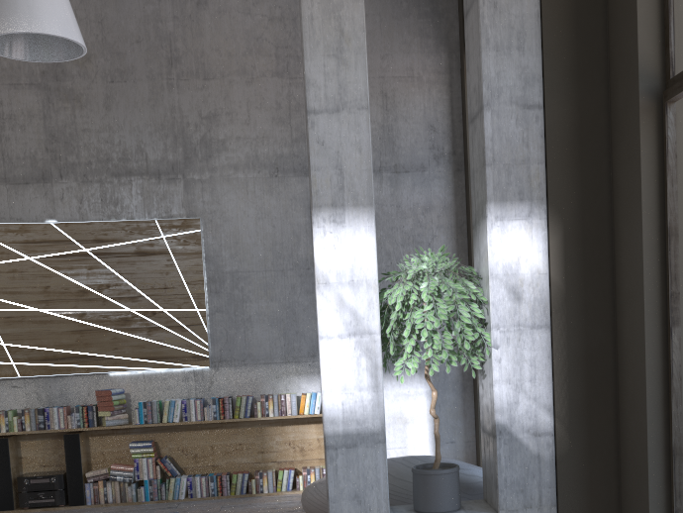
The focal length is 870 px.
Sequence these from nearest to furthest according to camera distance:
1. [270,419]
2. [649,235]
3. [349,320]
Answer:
[649,235] < [349,320] < [270,419]

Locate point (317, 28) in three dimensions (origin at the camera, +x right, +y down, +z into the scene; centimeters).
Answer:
(-14, -142, 584)

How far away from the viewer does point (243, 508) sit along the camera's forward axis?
26.4ft

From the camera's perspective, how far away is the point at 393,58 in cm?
933

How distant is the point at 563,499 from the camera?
565 cm

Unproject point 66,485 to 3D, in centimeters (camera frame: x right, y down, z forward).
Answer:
(-276, 229, 866)

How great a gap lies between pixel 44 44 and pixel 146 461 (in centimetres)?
528

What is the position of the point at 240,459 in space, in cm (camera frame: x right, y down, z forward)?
(-106, 210, 891)

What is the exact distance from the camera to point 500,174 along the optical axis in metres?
5.81

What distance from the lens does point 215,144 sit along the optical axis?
30.1 ft

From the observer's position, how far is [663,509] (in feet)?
17.0

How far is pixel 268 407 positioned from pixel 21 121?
3.72 meters

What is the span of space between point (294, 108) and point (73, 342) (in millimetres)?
3244

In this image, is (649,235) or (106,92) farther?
(106,92)

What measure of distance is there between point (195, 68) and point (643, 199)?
5.32 m

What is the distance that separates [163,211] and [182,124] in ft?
2.92

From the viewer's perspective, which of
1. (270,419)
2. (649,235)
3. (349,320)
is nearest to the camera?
(649,235)

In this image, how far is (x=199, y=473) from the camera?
8883 mm

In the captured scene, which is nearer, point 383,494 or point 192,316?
point 383,494

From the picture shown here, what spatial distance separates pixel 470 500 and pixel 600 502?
3.11 feet

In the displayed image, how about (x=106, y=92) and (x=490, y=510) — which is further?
(x=106, y=92)

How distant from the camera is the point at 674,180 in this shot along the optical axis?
527 cm

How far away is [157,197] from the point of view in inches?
358
